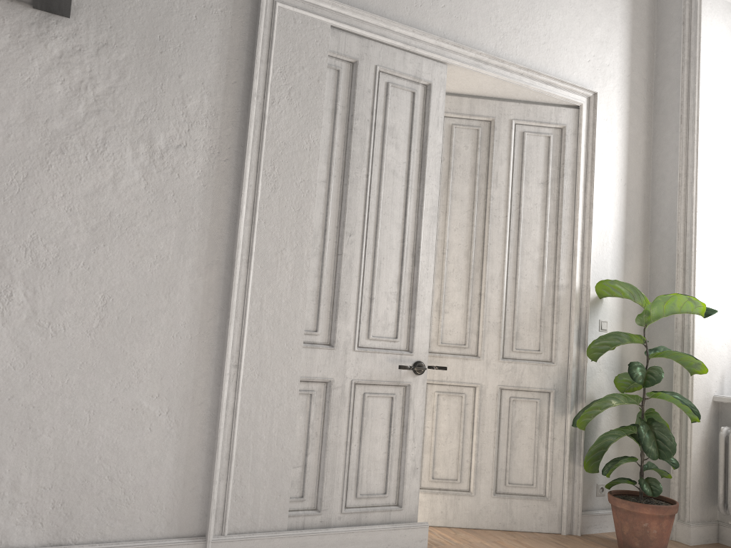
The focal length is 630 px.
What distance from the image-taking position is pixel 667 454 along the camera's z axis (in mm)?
3602

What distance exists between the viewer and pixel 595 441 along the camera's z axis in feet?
13.7

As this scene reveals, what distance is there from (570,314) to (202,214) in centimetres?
246

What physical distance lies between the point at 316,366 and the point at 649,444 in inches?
77.6

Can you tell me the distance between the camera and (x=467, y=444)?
13.3 feet

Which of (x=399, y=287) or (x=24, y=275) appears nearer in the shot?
(x=24, y=275)

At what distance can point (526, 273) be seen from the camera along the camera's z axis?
4.18 m

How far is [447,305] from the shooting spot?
4122mm

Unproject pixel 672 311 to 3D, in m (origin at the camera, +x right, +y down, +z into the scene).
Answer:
(1.84, 0.19, 3.80)

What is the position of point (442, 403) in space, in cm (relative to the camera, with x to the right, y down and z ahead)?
(50, 80, 406)

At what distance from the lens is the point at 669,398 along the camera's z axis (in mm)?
3783

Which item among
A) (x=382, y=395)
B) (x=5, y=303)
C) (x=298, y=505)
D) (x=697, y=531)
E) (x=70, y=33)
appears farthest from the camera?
(x=697, y=531)

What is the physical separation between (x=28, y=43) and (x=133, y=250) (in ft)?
3.27

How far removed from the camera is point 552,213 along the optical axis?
424cm

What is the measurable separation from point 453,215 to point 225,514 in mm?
2308

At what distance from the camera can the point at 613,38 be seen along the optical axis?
14.7 feet

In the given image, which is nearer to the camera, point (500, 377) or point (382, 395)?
point (382, 395)

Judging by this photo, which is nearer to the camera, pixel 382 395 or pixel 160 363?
pixel 160 363

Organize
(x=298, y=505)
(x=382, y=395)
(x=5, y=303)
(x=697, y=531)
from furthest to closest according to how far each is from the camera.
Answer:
1. (x=697, y=531)
2. (x=382, y=395)
3. (x=298, y=505)
4. (x=5, y=303)

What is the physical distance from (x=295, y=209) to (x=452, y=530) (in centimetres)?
220

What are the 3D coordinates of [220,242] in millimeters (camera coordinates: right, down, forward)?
(-710, -179, 3110)

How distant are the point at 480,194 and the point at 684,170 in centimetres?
143

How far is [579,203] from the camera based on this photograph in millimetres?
4217
